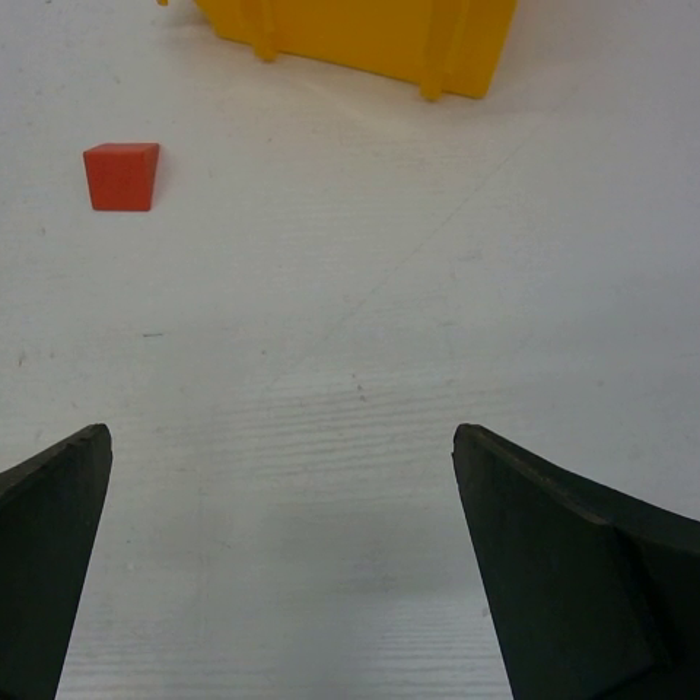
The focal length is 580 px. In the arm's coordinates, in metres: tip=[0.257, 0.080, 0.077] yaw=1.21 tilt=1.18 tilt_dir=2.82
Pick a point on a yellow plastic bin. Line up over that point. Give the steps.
Yellow plastic bin: at (439, 44)
Going straight down, the gripper lands at: (308, 469)
Gap right in the image ≈ 0.062 m
Gap up in the image ≈ 0.181 m
Image right, in the arm's axes = (cos(yaw), sin(yaw)) = (cos(1.21), sin(1.21)) = (0.353, 0.936)
Image up, in the arm's axes = (-sin(yaw), cos(yaw)) = (-0.936, 0.353)
Move = gap right × image right + gap up × image up = 0.062 × (0.353, 0.936) + 0.181 × (-0.936, 0.353) = (-0.148, 0.122) m
Target = tip + move = (0.257, 0.080) + (-0.148, 0.122) = (0.109, 0.202) m
Length of the move = √((-0.148)² + 0.122²) = 0.192 m
Lined up already (within 0.02 m)? 0.192 ≥ 0.02, so no
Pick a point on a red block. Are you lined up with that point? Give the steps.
Red block: at (121, 168)
Going straight down, the gripper lands at: (308, 469)
Gap right in the image ≈ -0.087 m
Gap up in the image ≈ 0.142 m
Image right, in the arm's axes = (cos(yaw), sin(yaw)) = (cos(1.21), sin(1.21)) = (0.353, 0.936)
Image up, in the arm's axes = (-sin(yaw), cos(yaw)) = (-0.936, 0.353)
Move = gap right × image right + gap up × image up = -0.087 × (0.353, 0.936) + 0.142 × (-0.936, 0.353) = (-0.164, -0.031) m
Target = tip + move = (0.257, 0.080) + (-0.164, -0.031) = (0.093, 0.049) m
Length of the move = √((-0.164)² + (-0.031)²) = 0.167 m
Lined up (within 0.02 m)? 0.167 ≥ 0.02, so no
